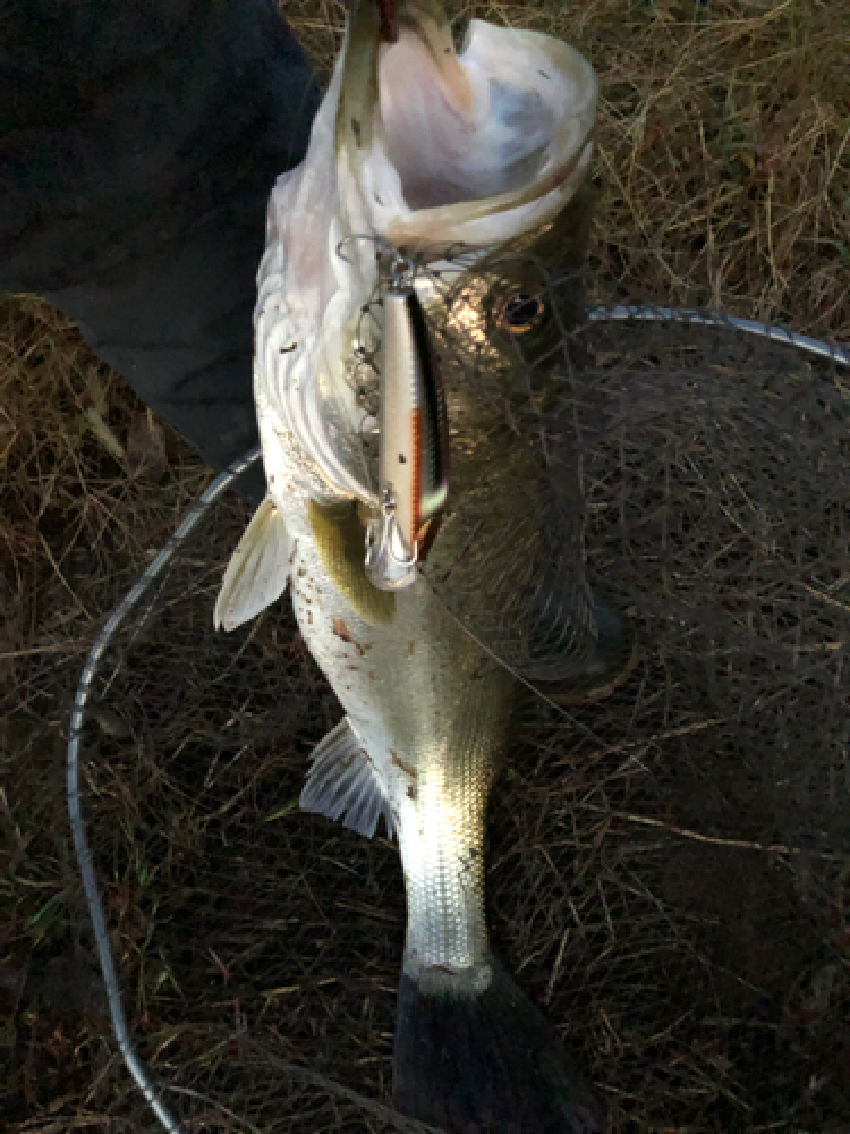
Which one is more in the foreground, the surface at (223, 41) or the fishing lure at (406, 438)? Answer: I'd say the fishing lure at (406, 438).
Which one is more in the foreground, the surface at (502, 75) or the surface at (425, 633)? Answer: I'd say the surface at (502, 75).
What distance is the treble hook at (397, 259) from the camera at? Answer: Estimated at 34.0 cm.
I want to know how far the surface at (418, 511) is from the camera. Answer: It's roughly 34.5 cm from the lens.
